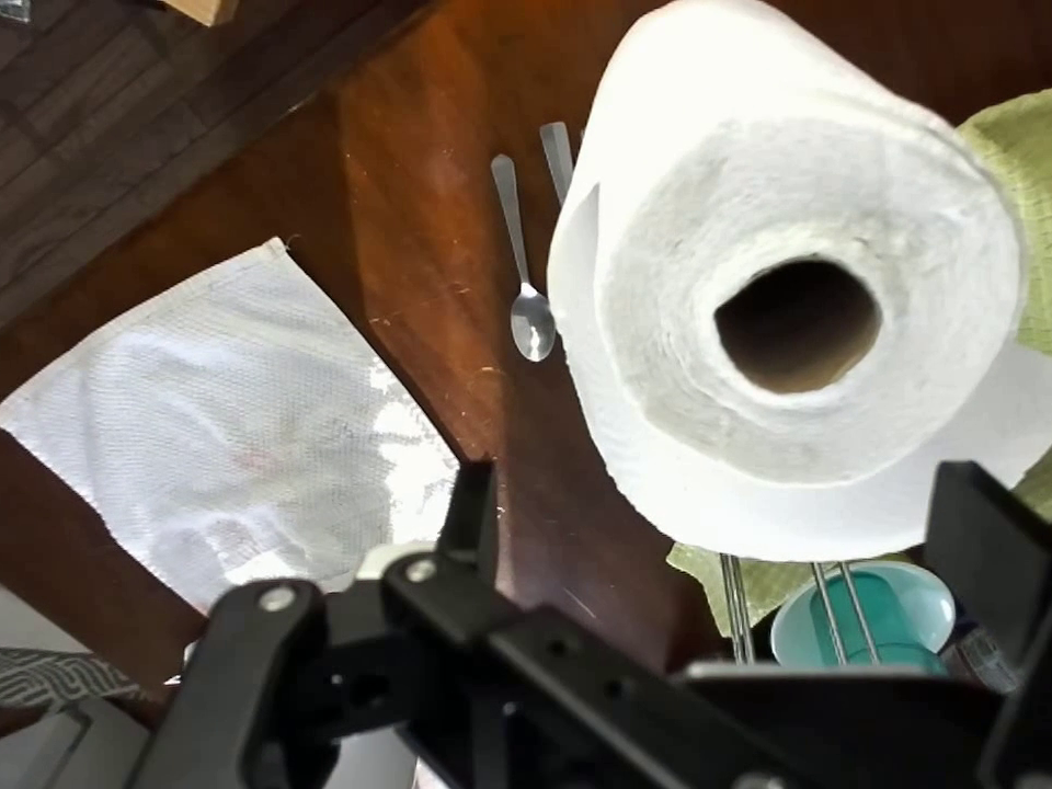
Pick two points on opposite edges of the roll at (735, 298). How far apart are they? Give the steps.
Physical span ≈ 12.3 cm
Opposite edges: (571, 372), (994, 183)
Span in the image = √((994 − 571)² + (372 − 183)²) = 463 px
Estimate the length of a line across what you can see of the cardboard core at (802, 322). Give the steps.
Physical span ≈ 4.1 cm
Opposite edges: (742, 372), (856, 278)
Span in the image = √((856 − 742)² + (372 − 278)²) = 148 px
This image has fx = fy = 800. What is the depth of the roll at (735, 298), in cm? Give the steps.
Depth = focal length × physical span / span in the image = 800 × 12.3 / 463 = 21.3 cm
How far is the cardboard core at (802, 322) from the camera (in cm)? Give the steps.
Depth = focal length × physical span / span in the image = 800 × 4.1 / 148 = 22.2 cm
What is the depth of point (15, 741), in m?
1.853
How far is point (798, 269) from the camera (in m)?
0.237
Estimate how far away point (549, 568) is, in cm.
65.7
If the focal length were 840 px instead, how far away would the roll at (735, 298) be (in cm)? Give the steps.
Depth = focal length × physical span / span in the image = 840 × 12.3 / 463 = 22.3 cm
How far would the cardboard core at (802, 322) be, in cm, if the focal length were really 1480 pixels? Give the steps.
Depth = focal length × physical span / span in the image = 1480 × 4.1 / 148 = 41.0 cm
